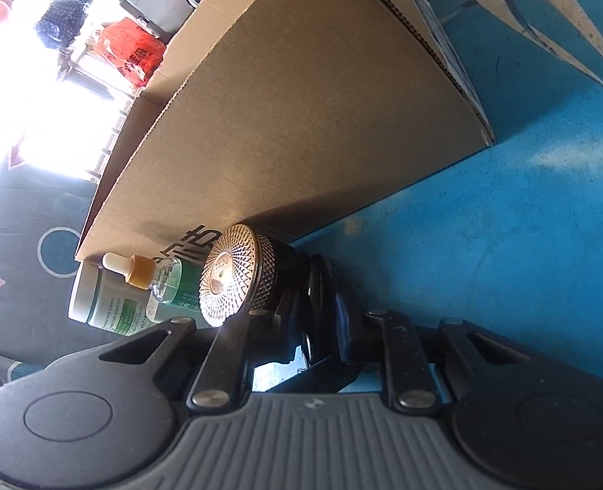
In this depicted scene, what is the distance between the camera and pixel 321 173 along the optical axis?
159 millimetres

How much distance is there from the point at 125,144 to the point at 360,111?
0.311 meters

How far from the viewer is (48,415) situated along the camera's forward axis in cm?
4.5

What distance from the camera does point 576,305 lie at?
3.68 inches

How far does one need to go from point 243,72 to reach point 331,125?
0.041 meters

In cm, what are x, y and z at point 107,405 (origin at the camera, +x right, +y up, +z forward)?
(-3.5, -3.0, 5.2)

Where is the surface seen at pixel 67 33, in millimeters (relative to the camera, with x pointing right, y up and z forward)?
(-1120, 958, 1144)

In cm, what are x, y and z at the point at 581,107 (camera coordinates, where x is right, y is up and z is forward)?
(11.9, 5.6, 10.5)

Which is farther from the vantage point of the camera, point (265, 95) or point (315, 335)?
point (315, 335)

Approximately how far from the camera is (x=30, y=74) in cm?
137.4

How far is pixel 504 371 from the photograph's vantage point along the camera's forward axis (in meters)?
0.061

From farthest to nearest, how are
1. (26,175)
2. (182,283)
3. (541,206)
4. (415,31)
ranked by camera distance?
(26,175) → (182,283) → (541,206) → (415,31)

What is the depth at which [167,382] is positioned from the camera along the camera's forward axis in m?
0.071

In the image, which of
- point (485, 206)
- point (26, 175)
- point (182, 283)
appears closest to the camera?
point (485, 206)

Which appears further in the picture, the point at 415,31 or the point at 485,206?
the point at 485,206

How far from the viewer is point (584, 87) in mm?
104

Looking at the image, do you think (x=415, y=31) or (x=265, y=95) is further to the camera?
(x=265, y=95)

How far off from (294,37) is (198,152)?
0.069 meters

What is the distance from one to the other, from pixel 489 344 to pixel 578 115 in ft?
0.356

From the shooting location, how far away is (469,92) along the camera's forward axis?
12.3 cm

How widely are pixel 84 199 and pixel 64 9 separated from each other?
91.5cm

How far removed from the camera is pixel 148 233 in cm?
21.7

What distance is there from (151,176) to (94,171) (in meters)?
1.663
